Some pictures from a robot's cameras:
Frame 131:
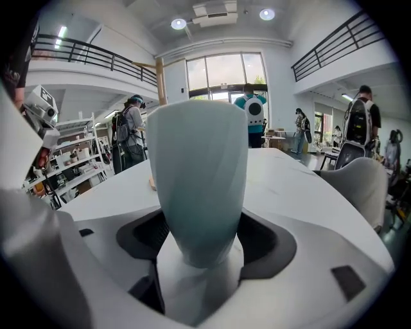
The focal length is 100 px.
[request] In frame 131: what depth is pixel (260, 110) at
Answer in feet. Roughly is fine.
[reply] 4 feet
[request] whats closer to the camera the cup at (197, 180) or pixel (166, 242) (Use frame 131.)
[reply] The cup at (197, 180)
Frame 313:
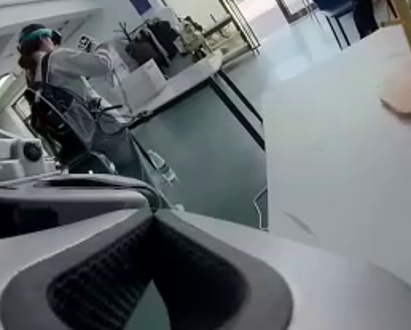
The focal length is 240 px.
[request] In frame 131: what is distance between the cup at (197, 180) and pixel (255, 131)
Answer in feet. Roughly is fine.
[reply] 6 feet
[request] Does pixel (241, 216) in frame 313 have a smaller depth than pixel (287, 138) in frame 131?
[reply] Yes
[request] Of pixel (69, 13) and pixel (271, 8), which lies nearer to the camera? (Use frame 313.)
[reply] Pixel (69, 13)
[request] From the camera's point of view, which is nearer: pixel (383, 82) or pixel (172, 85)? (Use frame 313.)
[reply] Pixel (383, 82)
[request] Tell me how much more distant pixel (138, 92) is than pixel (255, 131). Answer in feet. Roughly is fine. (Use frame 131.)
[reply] 3 feet
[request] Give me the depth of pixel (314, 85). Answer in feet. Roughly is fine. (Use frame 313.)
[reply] 2 feet
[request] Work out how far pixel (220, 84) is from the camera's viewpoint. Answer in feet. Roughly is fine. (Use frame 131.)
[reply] 11 feet
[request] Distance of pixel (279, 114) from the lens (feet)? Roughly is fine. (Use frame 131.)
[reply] 10 feet
